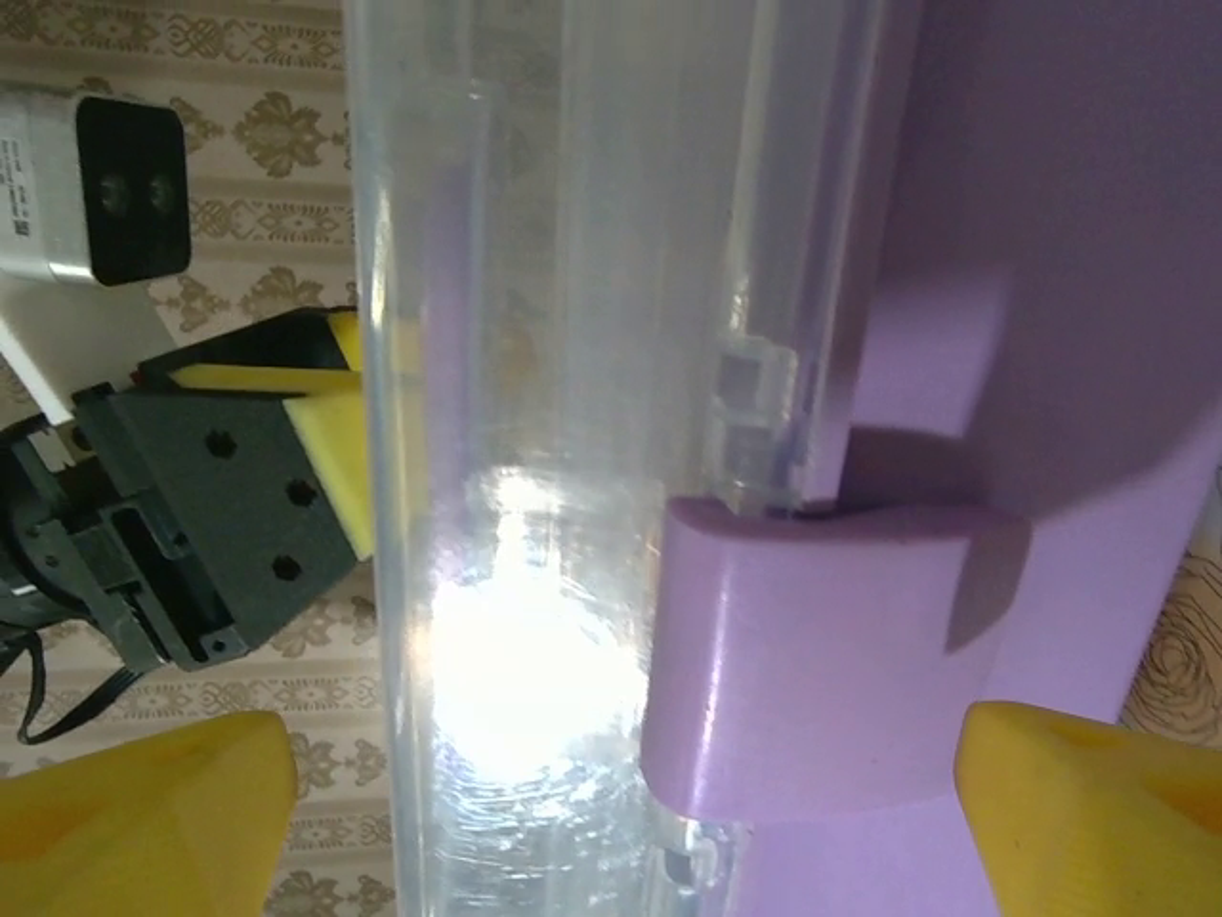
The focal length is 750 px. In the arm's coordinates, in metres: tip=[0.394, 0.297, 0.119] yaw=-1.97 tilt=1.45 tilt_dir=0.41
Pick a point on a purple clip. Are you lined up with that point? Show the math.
Purple clip: pixel (802, 652)
Going straight down, the gripper lands at: (765, 738)
Error right in the image ≈ 0.005 m
Error up in the image ≈ 0.011 m
Image right, in the arm's axes = (cos(yaw), sin(yaw)) = (cos(-1.97), sin(-1.97)) = (-0.389, -0.921)
Image up, in the arm's axes = (-sin(yaw), cos(yaw)) = (0.921, -0.389)
Move = error right × image right + error up × image up = 0.005 × (-0.389, -0.921) + 0.011 × (0.921, -0.389) = (0.008, -0.009) m
New position = tip + move = (0.394, 0.297) + (0.008, -0.009) = (0.402, 0.288) m
Length of the move = √(0.008² + (-0.009)²) = 0.012 m
Lined up (within 0.02 m)? 0.012 < 0.02, so yes
